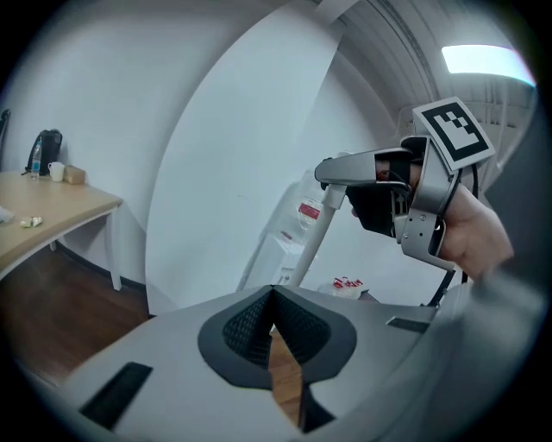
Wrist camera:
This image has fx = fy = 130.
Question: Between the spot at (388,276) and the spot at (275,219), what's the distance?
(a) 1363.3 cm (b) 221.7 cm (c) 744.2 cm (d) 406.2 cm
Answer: d

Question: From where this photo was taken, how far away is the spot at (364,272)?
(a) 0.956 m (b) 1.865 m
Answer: b

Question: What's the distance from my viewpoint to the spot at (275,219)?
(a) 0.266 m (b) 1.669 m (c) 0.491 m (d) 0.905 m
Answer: d

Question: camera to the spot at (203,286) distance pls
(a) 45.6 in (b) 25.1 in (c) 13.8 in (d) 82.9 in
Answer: b

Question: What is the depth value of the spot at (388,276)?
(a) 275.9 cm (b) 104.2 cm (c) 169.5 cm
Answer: a

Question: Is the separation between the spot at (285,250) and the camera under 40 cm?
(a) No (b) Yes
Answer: a

